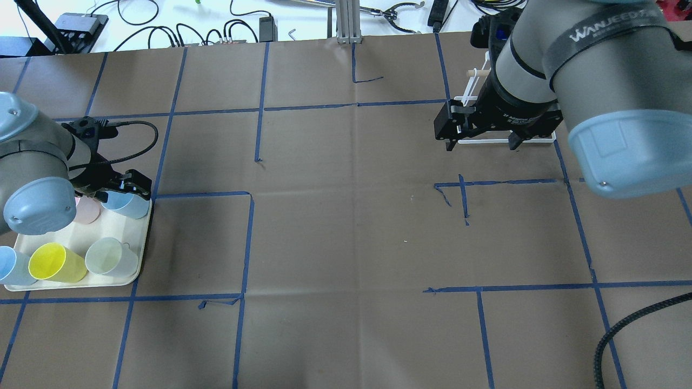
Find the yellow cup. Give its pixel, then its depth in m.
(50, 261), 0.808 m
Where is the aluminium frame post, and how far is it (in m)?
(349, 31), 1.031 m
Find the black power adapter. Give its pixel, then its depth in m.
(268, 30), 1.202 m
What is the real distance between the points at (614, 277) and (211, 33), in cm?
127.1
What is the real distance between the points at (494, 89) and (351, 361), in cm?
57.0
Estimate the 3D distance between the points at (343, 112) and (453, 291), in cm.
51.5
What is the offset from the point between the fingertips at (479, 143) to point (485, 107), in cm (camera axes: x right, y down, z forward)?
-3.8, -2.4, -12.7
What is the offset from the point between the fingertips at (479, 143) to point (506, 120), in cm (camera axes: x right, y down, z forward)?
-1.7, -0.8, -13.5
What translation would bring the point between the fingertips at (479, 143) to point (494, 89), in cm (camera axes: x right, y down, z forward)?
-3.9, -3.7, -15.4
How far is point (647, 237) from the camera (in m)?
0.802
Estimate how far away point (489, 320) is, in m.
0.749
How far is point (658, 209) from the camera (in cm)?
83.0
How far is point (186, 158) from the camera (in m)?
0.945
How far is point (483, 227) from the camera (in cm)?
83.0
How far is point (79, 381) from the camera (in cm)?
74.4
